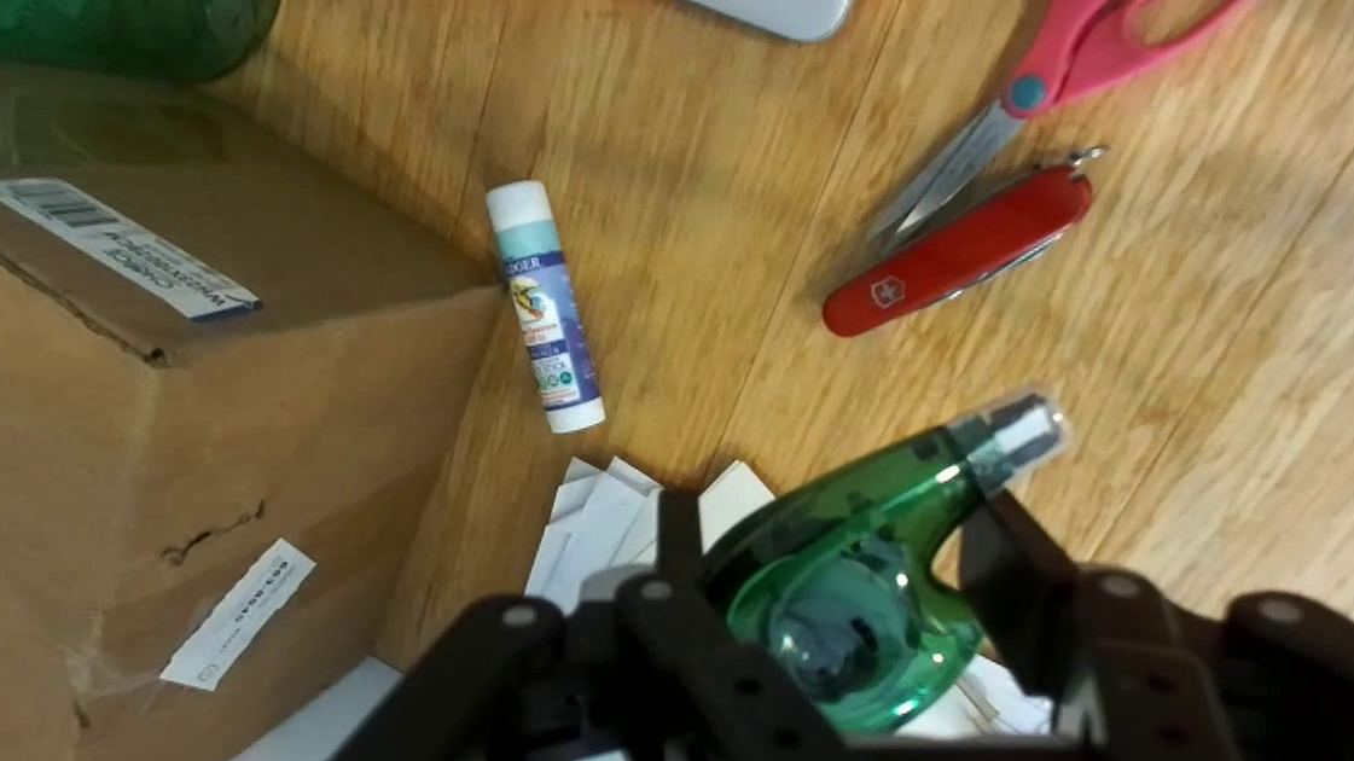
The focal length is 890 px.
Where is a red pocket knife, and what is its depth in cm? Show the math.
Location: (1007, 227)
Edge pixels: (955, 219), (988, 278)
Size in the image = sqrt((988 - 955)^2 + (278 - 219)^2) = 68 px
Real size: about 2.1 cm
Depth = focal length * real size / size in the image = 890 * 2.1 / 68 = 27.5 cm
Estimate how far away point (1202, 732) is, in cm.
8.8
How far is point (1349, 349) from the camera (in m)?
0.263
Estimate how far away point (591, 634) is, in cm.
12.2
